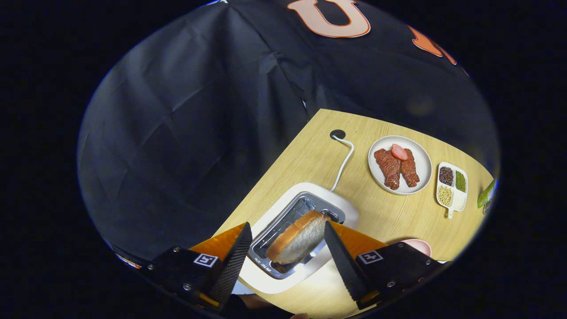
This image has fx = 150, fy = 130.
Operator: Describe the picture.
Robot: A robot gripper holds a piece of bread over a white appliance on a wooden table, with a plate of food and a small divided dish nearby.
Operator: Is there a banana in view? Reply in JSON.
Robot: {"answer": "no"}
Operator: Between the light wooden table seen at x=390, y=217 and the white toaster seen at x=305, y=208, which is nearer the lens?
Robot: white toaster
Operator: Is it more than 100 centimeters from the camera to pixel x=371, y=108?
Robot: no
Operator: From the camera, how far is the pink round slice seen at x=399, y=152? (in cm) Number only.
Robot: 32.1
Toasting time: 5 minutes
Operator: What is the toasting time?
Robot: 5 minutes
Operator: If you measured straight from the pink round slice seen at x=399, y=152 to the light wooden table seen at x=390, y=217 with a ruler, what would you get? (in cm) Number only.
Robot: 20.7
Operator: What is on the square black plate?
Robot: The plate is round and white; it holds reddish-brown meat pieces.
